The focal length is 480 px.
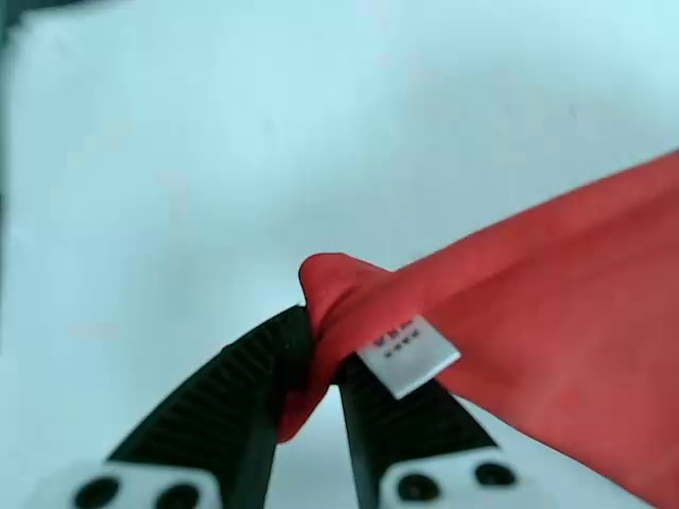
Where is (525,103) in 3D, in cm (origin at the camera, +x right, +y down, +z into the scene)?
(13.1, -10.6, 33.8)

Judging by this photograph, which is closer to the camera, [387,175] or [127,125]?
[387,175]

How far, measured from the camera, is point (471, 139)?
34.6cm

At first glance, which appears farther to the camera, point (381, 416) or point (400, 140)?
point (400, 140)

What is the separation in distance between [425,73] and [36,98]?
0.420 meters

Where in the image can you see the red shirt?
[552,319]

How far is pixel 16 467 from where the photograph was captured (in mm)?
432

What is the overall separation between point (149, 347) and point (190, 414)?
34.4 centimetres

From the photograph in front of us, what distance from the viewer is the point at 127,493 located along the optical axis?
0.230 feet

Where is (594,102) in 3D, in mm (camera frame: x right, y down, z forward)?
(171, -102, 322)

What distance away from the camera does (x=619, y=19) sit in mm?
326

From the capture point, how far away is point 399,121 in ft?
1.206

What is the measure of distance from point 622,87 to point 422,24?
0.151 m

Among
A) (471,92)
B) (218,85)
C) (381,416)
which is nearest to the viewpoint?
(381,416)

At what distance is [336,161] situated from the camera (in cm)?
37.9

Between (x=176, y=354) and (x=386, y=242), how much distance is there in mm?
197

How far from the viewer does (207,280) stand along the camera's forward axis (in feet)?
1.312

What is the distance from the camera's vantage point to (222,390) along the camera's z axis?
0.099m
